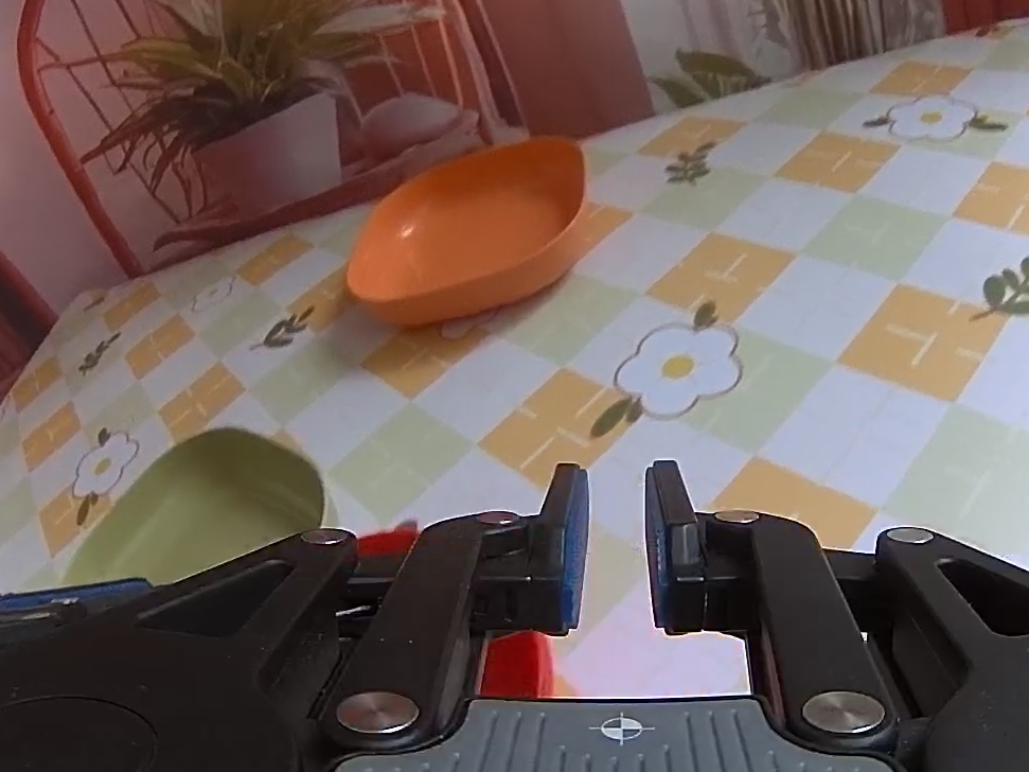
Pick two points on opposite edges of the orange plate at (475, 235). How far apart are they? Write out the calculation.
Real size ≈ 14.5 cm
Edges: (348, 270), (583, 201)
Apparent size = sqrt((583 - 348)^2 + (270 - 201)^2) = 245 px
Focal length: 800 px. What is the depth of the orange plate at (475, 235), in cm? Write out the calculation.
Distance = focal length * real size / apparent size = 800 * 14.5 / 245 = 47.3 cm
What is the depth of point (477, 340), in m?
0.41
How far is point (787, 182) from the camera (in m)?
0.43
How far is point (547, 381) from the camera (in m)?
0.37
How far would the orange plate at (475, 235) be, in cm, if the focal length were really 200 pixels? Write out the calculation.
Distance = focal length * real size / apparent size = 200 * 14.5 / 245 = 11.8 cm
